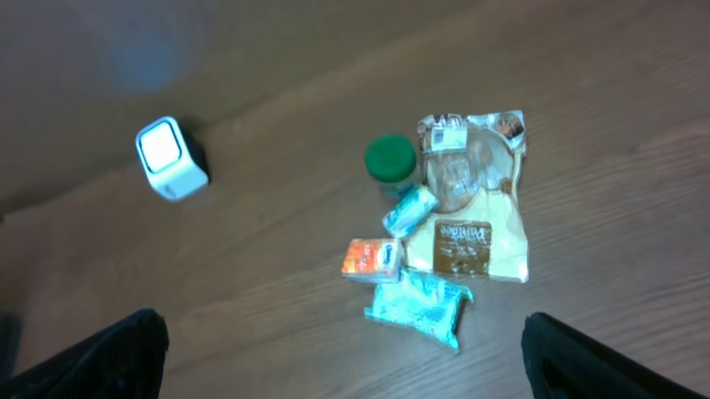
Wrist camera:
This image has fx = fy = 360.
How far in front of the end effector tip, along its axis, is the green packet? I need it in millimeters. Tell me briefly.
About 270 millimeters along the axis.
Figure out whether the green packet lies left or right of the hand. Tell me briefly.
My answer: right.
